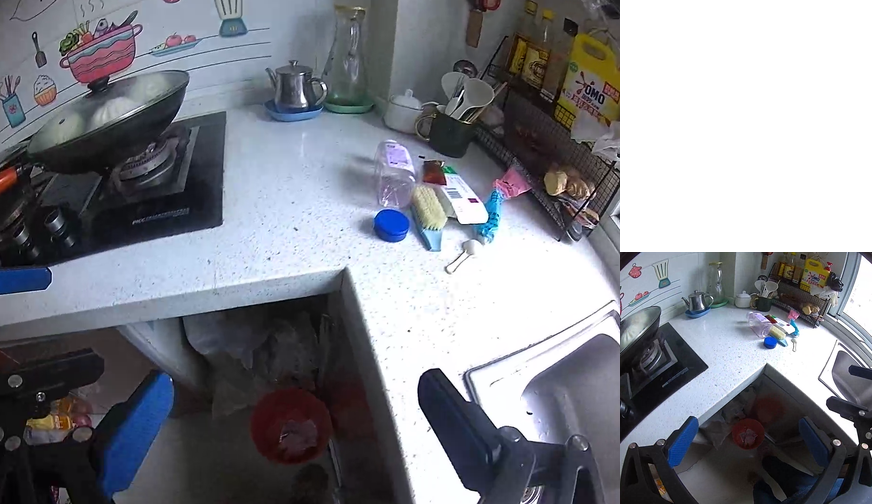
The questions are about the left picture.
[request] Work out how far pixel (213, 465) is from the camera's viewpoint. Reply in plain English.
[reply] Somewhere near 76.0 centimetres.
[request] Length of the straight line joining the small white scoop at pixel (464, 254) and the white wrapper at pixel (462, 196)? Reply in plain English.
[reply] It comes to 9.2 centimetres.
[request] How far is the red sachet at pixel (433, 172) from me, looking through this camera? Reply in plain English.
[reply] That's 41.4 centimetres.
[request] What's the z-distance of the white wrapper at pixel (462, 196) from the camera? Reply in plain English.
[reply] 37.8 centimetres or so.
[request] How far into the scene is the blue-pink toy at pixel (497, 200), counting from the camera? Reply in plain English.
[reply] Looks like 37.4 centimetres.
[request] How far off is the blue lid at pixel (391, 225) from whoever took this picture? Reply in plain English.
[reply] 34.8 centimetres from the camera.
